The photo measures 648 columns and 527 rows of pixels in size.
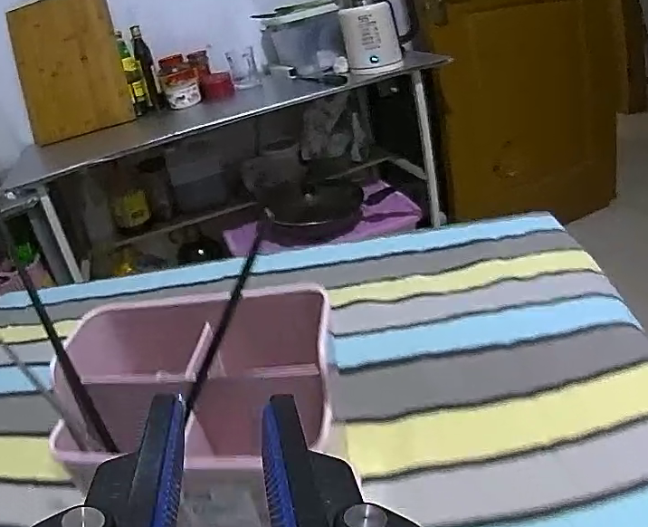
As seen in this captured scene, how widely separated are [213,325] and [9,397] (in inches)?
11.39

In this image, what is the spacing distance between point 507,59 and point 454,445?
5.075 ft

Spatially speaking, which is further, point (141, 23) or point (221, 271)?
point (141, 23)

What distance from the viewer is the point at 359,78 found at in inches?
52.82

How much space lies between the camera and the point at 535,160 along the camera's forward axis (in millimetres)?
1800

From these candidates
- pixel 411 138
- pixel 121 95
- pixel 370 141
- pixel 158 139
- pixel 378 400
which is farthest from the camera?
pixel 370 141

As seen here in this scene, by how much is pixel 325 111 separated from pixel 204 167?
39.7 centimetres

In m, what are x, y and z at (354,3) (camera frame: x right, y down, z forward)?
(0.099, -0.656, 1.310)

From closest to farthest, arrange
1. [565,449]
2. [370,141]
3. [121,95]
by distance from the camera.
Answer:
[565,449] < [121,95] < [370,141]

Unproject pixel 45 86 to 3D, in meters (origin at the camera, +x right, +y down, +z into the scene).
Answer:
(-0.797, -0.531, 1.430)

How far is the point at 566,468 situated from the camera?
0.308 meters

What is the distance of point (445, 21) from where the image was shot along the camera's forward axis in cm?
147.9

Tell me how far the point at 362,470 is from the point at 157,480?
0.285 m

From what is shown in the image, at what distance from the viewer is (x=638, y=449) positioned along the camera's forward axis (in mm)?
300

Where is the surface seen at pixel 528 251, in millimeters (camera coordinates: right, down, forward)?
(216, -13, 556)

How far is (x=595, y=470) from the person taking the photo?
0.299 m

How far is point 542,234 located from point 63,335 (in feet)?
1.769

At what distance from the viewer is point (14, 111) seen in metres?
1.457

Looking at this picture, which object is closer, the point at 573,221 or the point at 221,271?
the point at 221,271

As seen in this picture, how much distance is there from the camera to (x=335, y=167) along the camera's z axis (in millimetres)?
1720

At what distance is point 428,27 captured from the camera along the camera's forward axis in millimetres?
1468

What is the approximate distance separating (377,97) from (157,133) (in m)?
0.806
